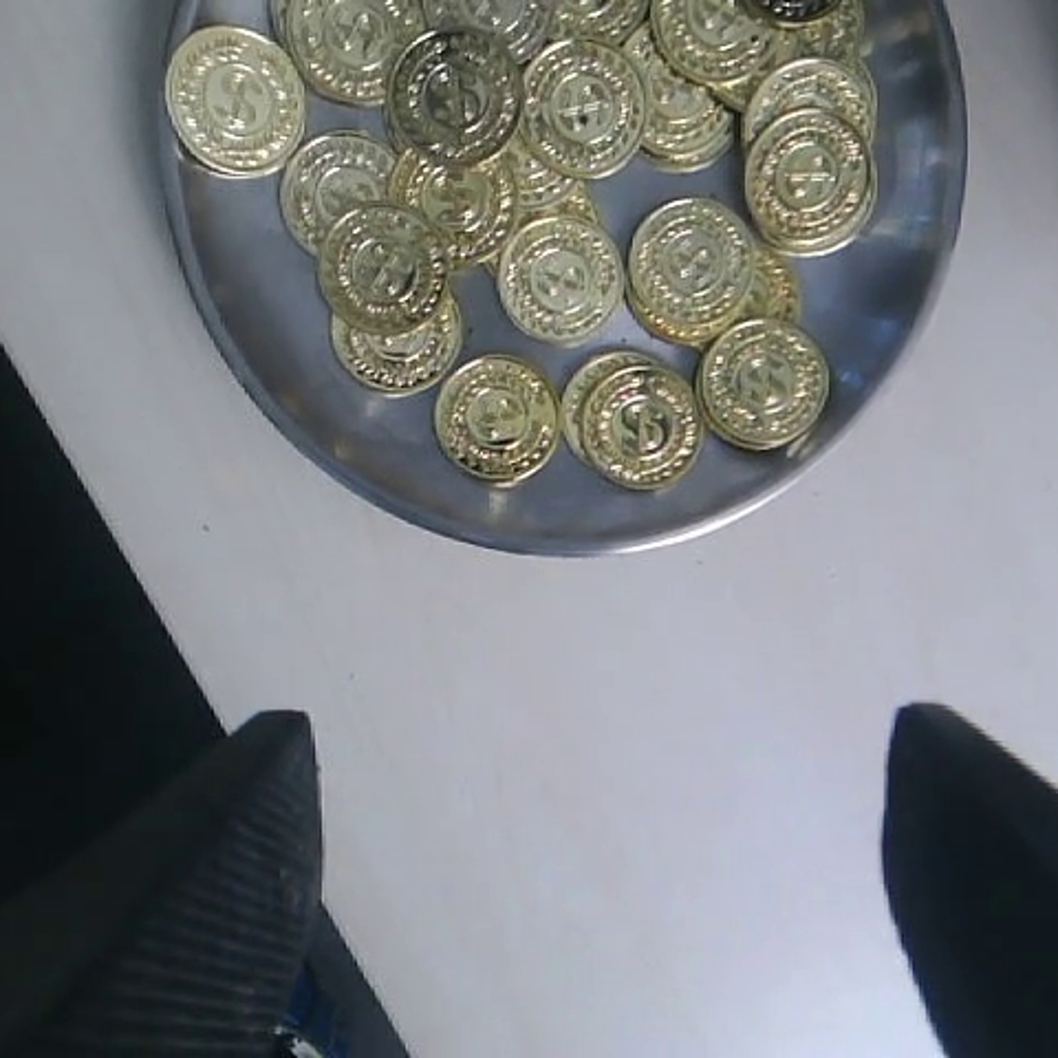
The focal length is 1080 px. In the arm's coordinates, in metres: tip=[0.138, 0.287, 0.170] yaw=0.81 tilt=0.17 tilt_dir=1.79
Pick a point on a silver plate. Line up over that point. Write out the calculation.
Silver plate: pixel (556, 527)
Going straight down, the gripper lands at: (528, 466)
Offset right in the picture ≈ 0.007 m
Offset up in the picture ≈ -0.016 m
Picture right, in the arm's axes = (cos(yaw), sin(yaw)) = (cos(0.81), sin(0.81)) = (0.689, 0.724)
Picture up, in the arm's axes = (-sin(yaw), cos(yaw)) = (-0.724, 0.689)
Move = offset right × picture right + offset up × picture up = 0.007 × (0.689, 0.724) + (-0.016) × (-0.724, 0.689) = (0.016, -0.006) m
Goal = tip + move = (0.138, 0.287) + (0.016, -0.006) = (0.154, 0.281) m
Distance to move = √(0.016² + (-0.006)²) = 0.017 m
Lined up already (within 0.02 m)? 0.017 < 0.02, so yes
